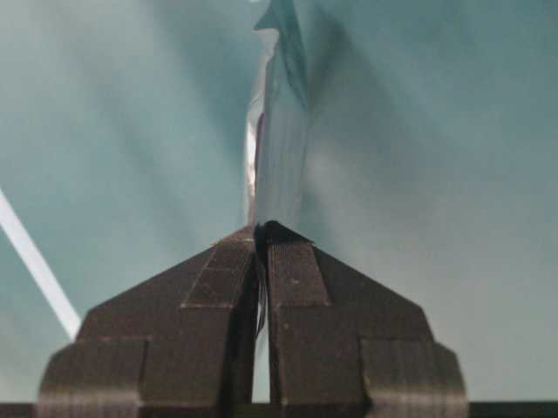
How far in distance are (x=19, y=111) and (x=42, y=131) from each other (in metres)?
0.018

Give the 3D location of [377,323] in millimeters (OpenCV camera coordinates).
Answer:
(15, 16, 85)

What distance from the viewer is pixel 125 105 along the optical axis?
325 mm

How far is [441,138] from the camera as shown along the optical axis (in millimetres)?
292

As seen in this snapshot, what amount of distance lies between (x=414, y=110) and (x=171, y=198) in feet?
0.484

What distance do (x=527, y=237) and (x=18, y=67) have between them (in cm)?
30.2

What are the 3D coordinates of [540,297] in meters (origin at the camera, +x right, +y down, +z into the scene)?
(0.144, 0.043, 0.306)

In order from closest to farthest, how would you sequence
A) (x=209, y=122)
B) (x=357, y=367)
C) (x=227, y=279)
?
(x=357, y=367), (x=227, y=279), (x=209, y=122)

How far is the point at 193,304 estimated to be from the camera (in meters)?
0.093

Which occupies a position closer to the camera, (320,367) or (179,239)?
(320,367)

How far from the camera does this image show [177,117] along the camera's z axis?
320 millimetres

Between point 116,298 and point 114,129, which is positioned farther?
point 114,129

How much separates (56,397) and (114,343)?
0.010m

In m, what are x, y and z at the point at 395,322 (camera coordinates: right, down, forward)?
(0.018, 0.016, 0.085)

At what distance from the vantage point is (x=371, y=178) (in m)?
0.306

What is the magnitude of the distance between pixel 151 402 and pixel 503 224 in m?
0.260

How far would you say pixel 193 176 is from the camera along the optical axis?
0.329m

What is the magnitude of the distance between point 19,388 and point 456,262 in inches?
12.50

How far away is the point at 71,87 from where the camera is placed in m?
0.329

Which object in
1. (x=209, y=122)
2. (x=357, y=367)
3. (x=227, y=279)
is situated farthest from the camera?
(x=209, y=122)

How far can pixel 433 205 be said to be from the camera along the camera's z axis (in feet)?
0.996

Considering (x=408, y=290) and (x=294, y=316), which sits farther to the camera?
(x=408, y=290)

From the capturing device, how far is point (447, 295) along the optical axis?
0.318 meters
